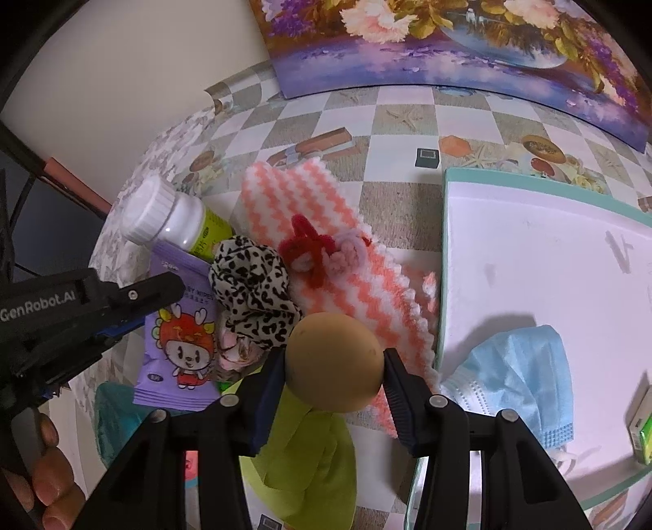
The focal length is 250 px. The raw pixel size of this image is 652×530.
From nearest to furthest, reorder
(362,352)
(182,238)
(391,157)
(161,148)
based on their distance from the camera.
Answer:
(362,352) → (182,238) → (391,157) → (161,148)

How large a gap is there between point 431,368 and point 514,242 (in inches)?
4.43

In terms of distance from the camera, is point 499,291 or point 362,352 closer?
point 362,352

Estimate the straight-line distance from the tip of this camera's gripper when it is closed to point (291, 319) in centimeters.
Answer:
3.1

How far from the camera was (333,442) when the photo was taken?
0.127 m

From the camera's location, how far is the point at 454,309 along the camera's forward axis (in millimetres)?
143

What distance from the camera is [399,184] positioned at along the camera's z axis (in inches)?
7.32

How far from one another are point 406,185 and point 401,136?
0.212ft

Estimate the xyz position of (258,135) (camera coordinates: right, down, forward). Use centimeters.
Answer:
(-9.3, -19.7, 27.4)

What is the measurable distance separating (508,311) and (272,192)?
0.191 m

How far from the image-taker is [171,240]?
0.145 metres

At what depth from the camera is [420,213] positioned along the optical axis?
17.3 centimetres

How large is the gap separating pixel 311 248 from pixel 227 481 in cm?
12.3

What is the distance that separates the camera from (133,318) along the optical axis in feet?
0.318

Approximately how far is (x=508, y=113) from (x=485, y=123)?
0.153 feet

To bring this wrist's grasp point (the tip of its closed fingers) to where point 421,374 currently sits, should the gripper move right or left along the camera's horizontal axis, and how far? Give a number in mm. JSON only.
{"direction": "right", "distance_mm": 45}

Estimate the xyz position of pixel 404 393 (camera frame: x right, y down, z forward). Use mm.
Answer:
(27, 39, 83)

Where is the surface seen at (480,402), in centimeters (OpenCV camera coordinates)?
(7.8, 6.0, 10.3)

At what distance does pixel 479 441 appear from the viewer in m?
0.060

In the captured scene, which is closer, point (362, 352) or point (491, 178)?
point (362, 352)

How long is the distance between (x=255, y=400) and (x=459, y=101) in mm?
325

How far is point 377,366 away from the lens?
103 mm

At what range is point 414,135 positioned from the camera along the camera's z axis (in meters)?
0.198

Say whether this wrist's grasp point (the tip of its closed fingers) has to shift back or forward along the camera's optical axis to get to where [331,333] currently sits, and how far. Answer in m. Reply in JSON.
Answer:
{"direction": "back", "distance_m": 0.025}

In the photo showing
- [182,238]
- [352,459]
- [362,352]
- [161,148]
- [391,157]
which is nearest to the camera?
[362,352]

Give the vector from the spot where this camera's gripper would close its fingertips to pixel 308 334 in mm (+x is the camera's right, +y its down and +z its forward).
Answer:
(-10, -16, -24)

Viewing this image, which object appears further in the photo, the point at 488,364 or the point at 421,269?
the point at 421,269
